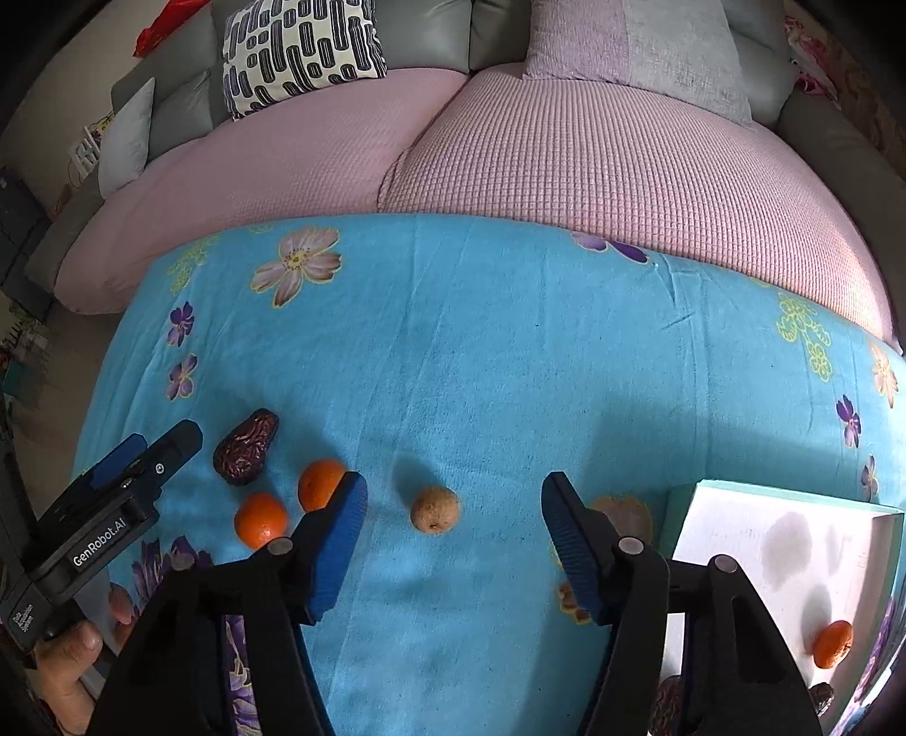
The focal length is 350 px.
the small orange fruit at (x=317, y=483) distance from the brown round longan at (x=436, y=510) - 0.06m.
